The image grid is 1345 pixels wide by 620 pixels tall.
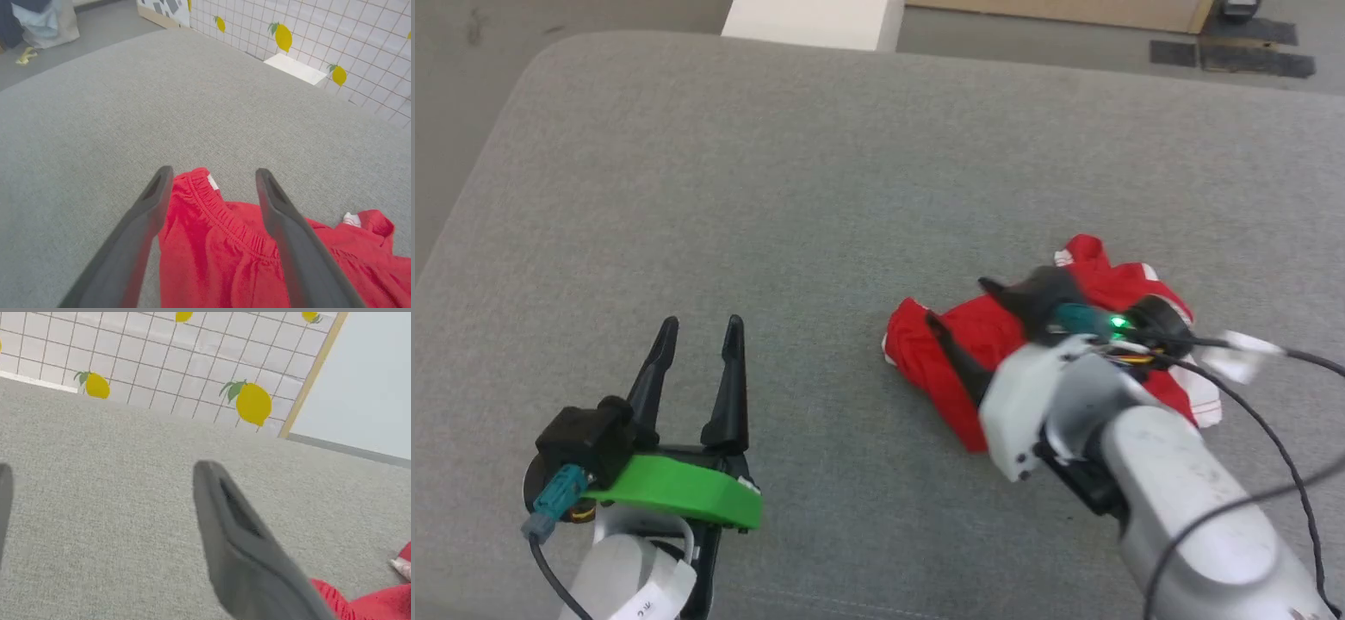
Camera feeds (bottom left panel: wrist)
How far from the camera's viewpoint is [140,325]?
3.070 feet

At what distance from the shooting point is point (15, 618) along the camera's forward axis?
0.220m

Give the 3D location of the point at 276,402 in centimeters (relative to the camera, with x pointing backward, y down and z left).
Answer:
(-107.9, -13.8, -14.6)

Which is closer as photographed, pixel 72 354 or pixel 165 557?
pixel 165 557

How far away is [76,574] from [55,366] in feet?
2.583

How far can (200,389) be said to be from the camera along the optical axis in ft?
3.393

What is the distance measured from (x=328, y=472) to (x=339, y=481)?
16mm

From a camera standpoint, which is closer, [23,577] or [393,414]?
[23,577]

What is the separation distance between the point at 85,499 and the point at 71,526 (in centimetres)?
3.0

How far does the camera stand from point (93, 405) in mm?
443

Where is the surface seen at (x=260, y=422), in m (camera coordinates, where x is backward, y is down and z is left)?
(-1.094, -0.097, -0.114)

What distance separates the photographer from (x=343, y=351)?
1.197 meters

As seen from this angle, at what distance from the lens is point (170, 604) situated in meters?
0.264

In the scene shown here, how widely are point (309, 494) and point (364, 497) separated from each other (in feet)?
0.196

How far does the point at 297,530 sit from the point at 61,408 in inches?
8.78

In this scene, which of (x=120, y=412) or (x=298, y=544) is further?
(x=120, y=412)

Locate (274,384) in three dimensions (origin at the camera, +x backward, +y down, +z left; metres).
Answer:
(-1.054, -0.175, -0.139)

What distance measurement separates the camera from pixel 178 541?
31.0 centimetres

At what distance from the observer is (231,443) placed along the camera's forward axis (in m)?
0.470

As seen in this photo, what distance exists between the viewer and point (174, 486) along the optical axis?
0.365 m

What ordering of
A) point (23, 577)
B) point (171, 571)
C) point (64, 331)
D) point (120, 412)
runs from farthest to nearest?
point (64, 331) → point (120, 412) → point (171, 571) → point (23, 577)

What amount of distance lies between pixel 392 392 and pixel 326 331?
0.354 metres

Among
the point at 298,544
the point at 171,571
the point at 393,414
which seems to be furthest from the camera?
the point at 393,414
